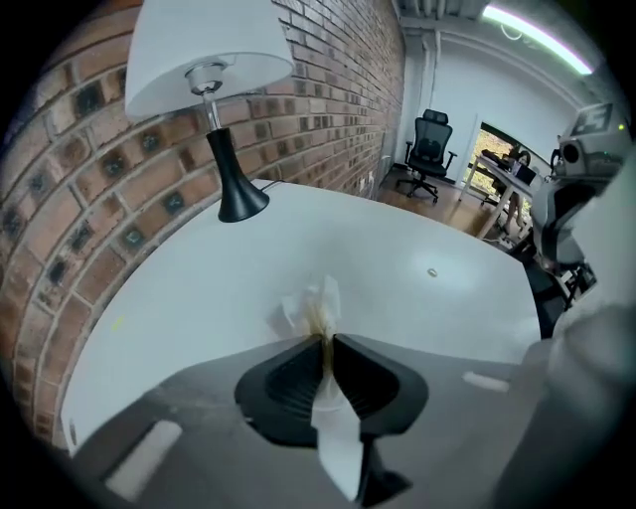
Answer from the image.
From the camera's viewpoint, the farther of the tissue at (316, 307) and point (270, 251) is point (270, 251).
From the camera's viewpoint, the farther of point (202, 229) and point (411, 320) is point (202, 229).
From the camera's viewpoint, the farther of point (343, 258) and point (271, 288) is point (343, 258).
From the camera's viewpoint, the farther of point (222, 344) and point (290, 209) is point (290, 209).
